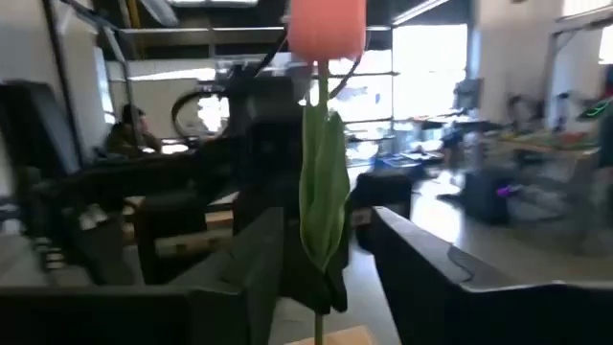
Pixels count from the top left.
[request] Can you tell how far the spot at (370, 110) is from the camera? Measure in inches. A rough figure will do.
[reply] 183
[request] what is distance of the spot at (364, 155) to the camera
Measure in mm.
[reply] 4656
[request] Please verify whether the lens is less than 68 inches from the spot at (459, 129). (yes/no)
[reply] No
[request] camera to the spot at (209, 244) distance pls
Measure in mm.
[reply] 197
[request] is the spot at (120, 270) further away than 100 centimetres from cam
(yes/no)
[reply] No
